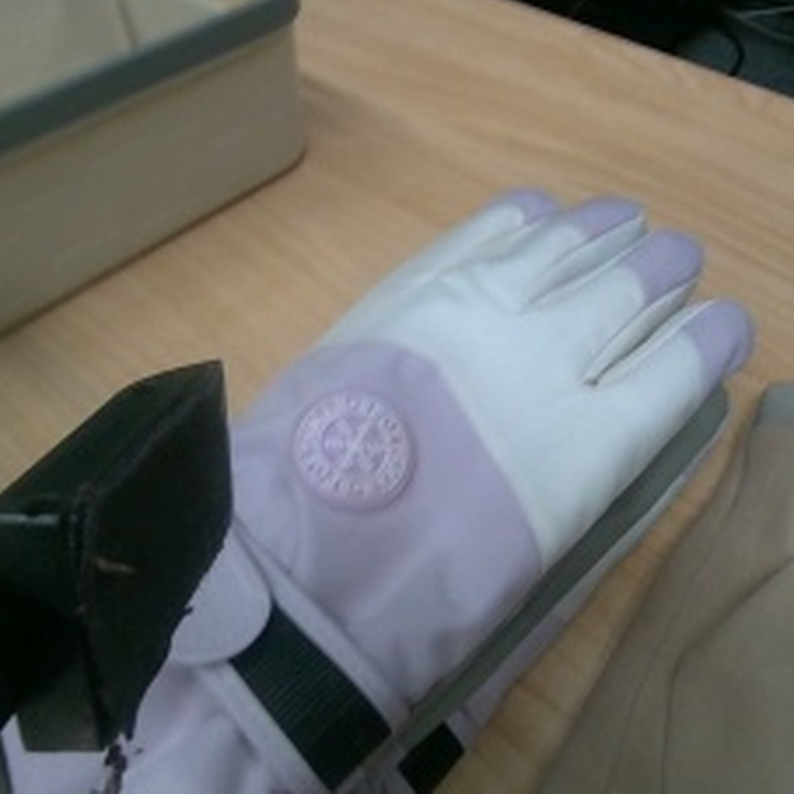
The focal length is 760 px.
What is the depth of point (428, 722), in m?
0.18
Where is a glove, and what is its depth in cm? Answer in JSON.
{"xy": [449, 435], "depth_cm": 18.3}
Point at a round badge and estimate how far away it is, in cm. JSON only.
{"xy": [351, 442], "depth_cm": 17.9}
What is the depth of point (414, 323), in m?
0.20
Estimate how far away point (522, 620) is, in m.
0.21
